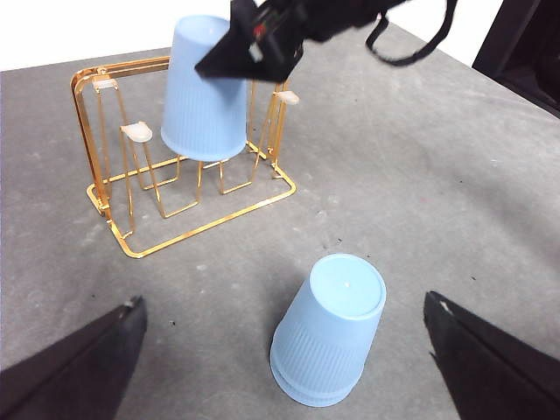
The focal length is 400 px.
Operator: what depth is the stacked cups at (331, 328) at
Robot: 279mm
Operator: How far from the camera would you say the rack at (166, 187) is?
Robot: 500mm
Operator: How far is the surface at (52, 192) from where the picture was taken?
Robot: 464mm
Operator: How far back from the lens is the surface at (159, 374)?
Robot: 345mm
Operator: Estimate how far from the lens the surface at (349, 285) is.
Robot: 285mm
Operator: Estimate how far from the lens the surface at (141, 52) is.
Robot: 728mm
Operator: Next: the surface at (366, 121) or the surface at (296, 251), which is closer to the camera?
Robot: the surface at (296, 251)
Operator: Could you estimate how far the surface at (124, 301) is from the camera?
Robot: 386mm
